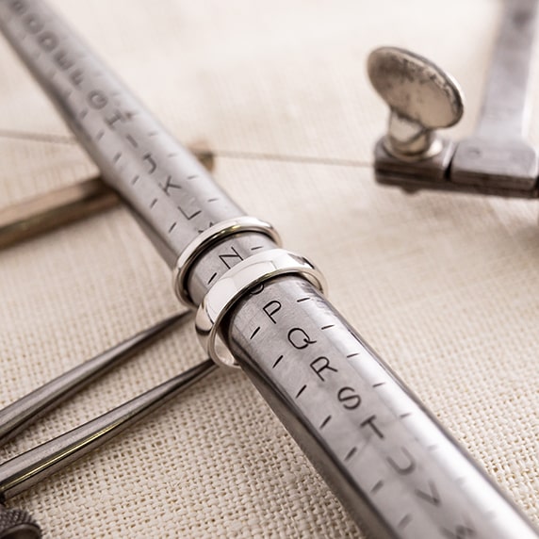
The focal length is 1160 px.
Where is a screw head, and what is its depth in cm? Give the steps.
Pixel: (414, 100)
Opposite edges: (393, 47), (434, 154)
Size in pixels = sqrt((434 - 393)^2 + (154 - 47)^2) = 115 px
True size ≈ 2.0 cm
Distance from the camera = focal length * true size / size in pixels = 1160 * 2.0 / 115 = 20.2 cm
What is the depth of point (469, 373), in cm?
19.5
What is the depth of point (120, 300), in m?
0.211
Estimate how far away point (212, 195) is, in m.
0.191
